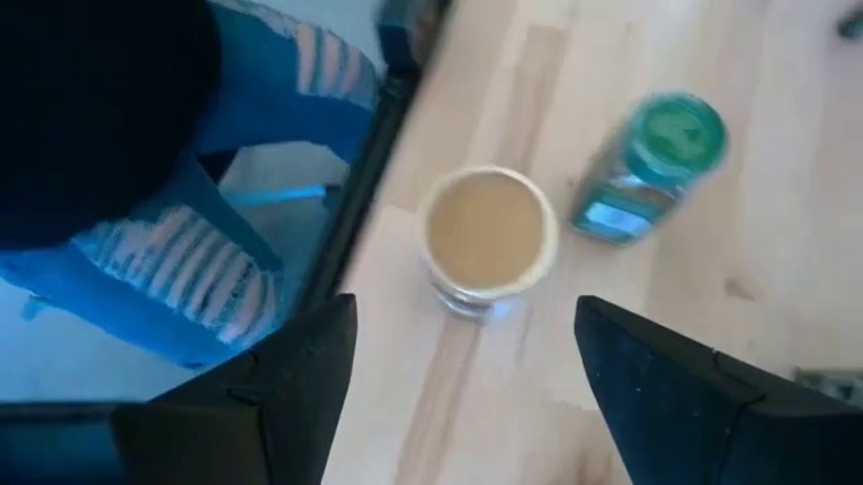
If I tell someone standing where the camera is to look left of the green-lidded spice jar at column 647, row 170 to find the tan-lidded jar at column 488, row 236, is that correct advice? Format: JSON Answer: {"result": "yes"}
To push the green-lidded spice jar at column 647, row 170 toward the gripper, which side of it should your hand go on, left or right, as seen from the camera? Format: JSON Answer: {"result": "right"}
